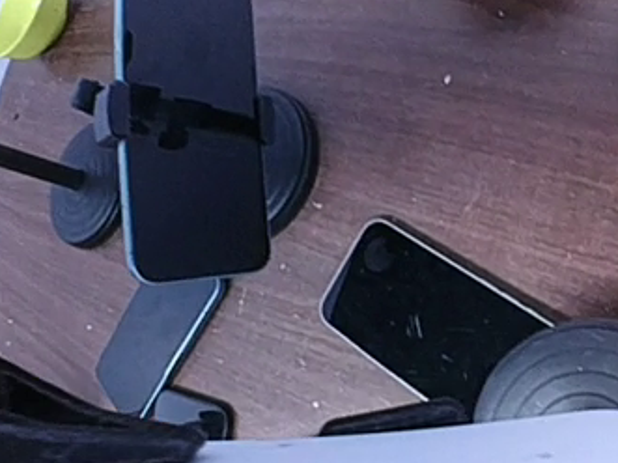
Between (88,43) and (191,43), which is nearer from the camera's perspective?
(191,43)

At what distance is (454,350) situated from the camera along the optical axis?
328mm

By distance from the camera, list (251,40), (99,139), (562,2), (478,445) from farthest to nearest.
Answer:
(562,2), (251,40), (99,139), (478,445)

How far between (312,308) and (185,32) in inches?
7.41

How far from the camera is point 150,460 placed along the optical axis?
11.6 cm

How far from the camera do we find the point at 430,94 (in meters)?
0.375

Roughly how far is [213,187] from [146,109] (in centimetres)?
4.8

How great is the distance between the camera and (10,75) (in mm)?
708

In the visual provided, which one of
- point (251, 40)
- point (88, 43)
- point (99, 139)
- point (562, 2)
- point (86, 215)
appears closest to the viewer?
point (99, 139)

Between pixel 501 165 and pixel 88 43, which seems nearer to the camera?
pixel 501 165

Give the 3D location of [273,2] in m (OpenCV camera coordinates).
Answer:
(-0.030, -0.176, 0.469)

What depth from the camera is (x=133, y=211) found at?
10.49 inches

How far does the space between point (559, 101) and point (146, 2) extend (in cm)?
22.3

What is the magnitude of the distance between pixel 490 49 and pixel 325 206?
0.141 metres

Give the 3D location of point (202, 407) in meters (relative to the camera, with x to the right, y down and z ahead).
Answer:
(-0.075, 0.120, 0.421)

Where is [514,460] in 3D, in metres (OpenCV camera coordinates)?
(0.034, 0.039, 0.099)

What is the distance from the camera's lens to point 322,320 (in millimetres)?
388

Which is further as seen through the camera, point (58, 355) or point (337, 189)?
point (58, 355)

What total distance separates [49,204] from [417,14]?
39.6 centimetres

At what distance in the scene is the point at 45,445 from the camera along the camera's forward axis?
11.0cm

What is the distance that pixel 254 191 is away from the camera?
30.3 centimetres

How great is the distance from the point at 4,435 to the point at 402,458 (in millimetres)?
76

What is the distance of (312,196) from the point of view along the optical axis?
41.0cm
